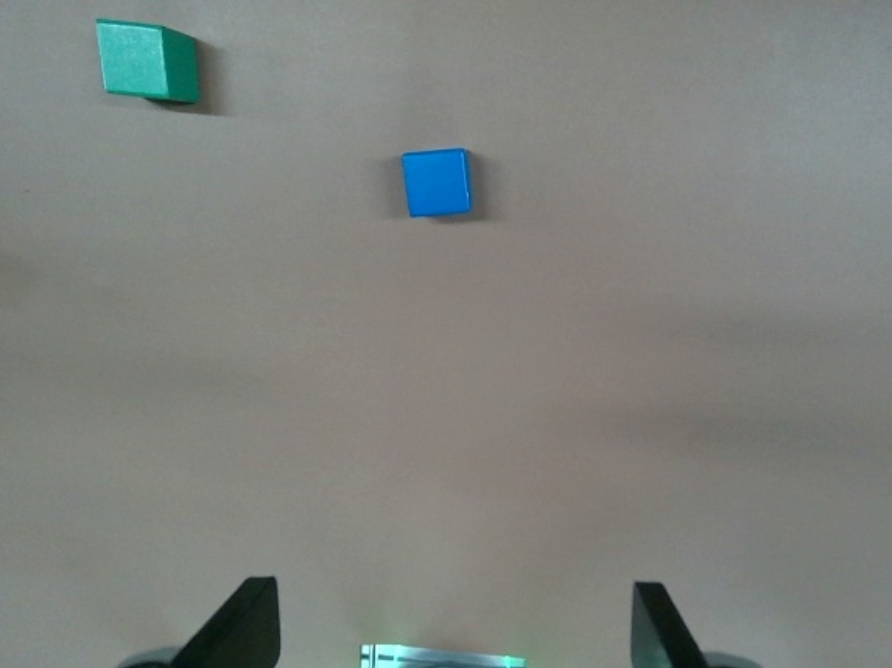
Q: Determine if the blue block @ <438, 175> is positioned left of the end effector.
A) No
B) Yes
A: B)
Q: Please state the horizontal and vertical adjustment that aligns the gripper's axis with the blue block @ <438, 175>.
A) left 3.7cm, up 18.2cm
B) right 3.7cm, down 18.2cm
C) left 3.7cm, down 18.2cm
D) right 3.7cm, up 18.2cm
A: A)
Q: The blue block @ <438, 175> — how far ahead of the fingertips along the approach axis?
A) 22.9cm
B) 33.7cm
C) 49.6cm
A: B)
